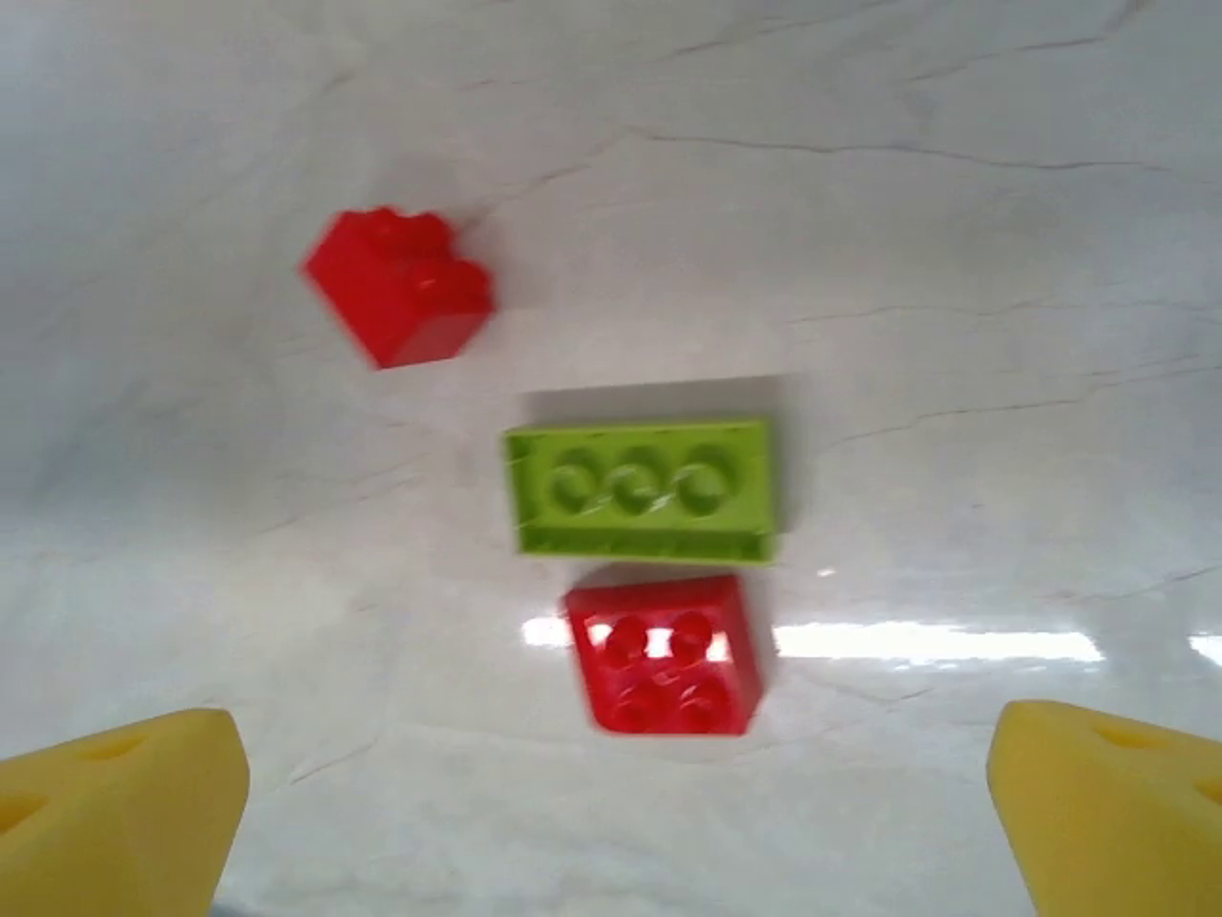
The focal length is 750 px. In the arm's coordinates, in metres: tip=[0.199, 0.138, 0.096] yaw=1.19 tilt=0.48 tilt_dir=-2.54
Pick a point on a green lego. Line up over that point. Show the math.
Green lego: at (642, 491)
Spot straight below the gripper: (756, 556)
Offset right in the picture ~ -0.027 m
Offset up in the picture ~ 0.012 m
Picture right, in the arm's axes = (cos(yaw), sin(yaw)) = (cos(1.19), sin(1.19)) = (0.372, 0.928)
Picture up, in the arm's axes = (-sin(yaw), cos(yaw)) = (-0.928, 0.372)
Move = offset right * picture right + offset up * picture up = -0.027 * (0.372, 0.928) + 0.012 * (-0.928, 0.372) = (-0.021, -0.021) m
Goal = tip + move = (0.199, 0.138) + (-0.021, -0.021) = (0.178, 0.117) m
Distance to move = sqrt((-0.021)**2 + (-0.021)**2) = 0.030 m
Lined up already (within 0.02 m)? 0.030 >= 0.02, so no
